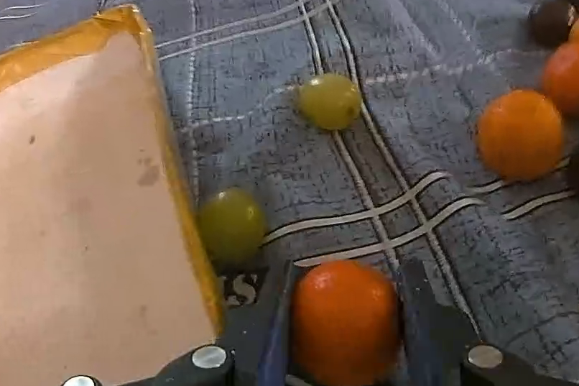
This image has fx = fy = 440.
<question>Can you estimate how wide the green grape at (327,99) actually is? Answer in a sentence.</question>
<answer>My estimate is 2.5 cm.</answer>
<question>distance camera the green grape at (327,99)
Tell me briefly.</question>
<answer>Around 18.3 cm.</answer>
